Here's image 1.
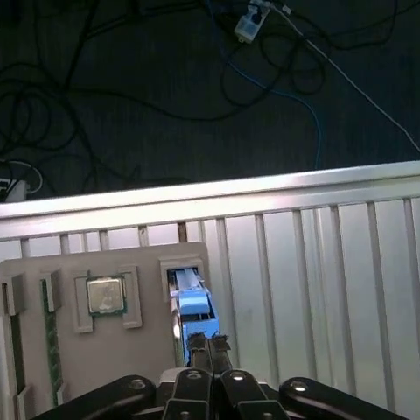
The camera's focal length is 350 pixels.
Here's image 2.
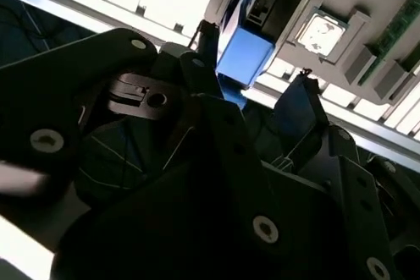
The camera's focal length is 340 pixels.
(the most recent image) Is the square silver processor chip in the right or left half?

Right.

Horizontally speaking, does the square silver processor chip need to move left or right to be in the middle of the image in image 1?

Right.

